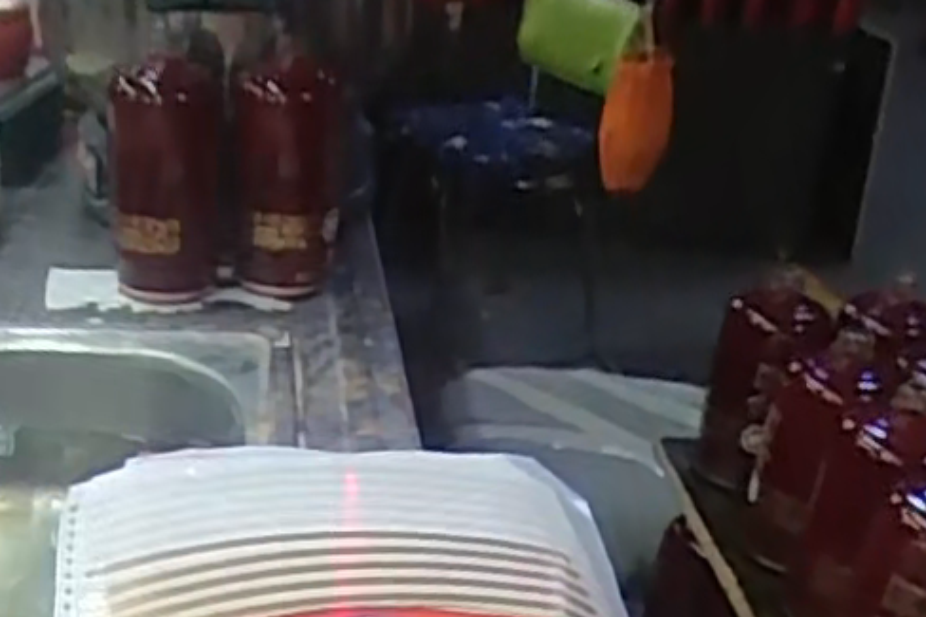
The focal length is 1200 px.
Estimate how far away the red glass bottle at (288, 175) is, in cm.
89.5
